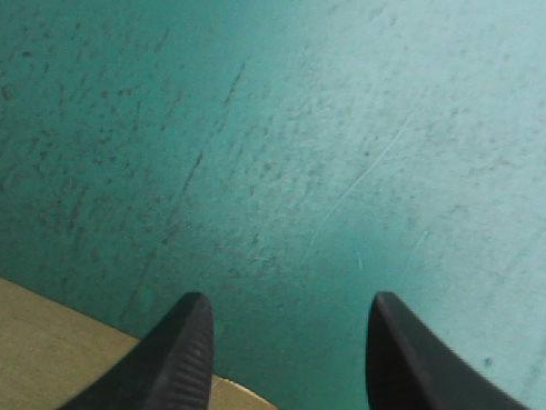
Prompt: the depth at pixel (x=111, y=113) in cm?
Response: Depth: 30.5 centimeters.

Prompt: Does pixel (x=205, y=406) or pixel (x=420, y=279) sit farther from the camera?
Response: It's pixel (x=420, y=279).

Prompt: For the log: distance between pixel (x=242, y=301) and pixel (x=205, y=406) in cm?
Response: ~17.6 centimeters

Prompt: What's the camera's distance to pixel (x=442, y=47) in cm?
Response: Estimated at 27.4 centimeters.

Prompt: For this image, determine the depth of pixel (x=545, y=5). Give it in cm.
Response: 26.6 centimeters from the camera.

